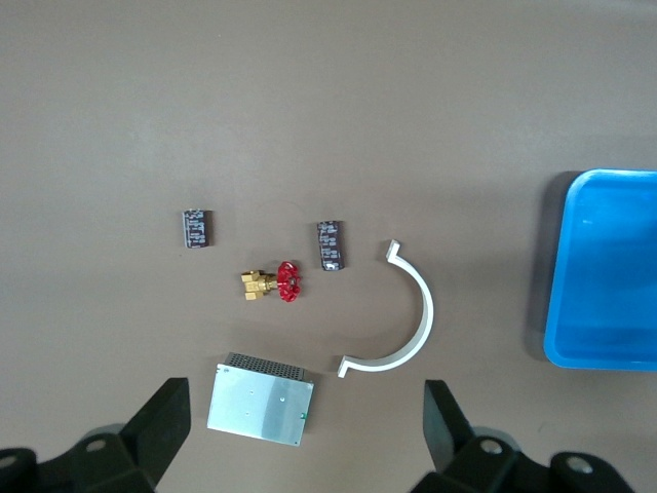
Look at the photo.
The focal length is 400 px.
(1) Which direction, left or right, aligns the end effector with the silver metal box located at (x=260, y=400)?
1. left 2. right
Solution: 1
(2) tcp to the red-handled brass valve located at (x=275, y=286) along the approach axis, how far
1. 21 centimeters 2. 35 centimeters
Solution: 2
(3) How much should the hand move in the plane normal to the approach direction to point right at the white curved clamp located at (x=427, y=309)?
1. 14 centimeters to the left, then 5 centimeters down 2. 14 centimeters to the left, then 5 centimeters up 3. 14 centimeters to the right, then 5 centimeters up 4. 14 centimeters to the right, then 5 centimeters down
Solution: 4
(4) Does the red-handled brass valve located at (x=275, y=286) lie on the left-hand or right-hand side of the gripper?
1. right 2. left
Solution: 2
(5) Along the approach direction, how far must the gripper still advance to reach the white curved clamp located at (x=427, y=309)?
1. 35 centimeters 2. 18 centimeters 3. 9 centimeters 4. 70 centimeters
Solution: 1
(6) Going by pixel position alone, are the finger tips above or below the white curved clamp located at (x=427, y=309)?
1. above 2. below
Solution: 2
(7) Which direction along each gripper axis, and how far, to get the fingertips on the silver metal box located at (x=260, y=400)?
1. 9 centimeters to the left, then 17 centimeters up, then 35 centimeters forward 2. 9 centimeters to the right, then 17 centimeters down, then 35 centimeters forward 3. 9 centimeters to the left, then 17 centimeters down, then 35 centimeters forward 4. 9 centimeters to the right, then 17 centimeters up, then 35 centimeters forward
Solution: 3
